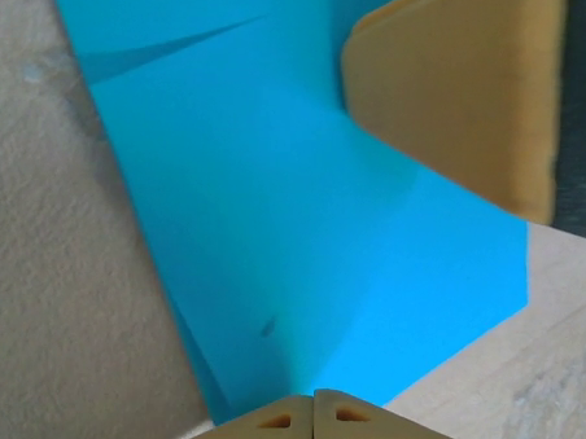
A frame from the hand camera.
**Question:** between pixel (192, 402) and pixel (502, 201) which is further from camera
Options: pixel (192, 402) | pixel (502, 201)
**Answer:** pixel (192, 402)

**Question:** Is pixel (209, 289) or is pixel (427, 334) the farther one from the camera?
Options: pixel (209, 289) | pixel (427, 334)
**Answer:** pixel (427, 334)

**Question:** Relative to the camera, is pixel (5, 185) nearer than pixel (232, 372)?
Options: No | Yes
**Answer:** Yes

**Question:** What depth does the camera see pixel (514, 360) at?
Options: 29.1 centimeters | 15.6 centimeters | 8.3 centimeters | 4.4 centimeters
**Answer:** 15.6 centimeters

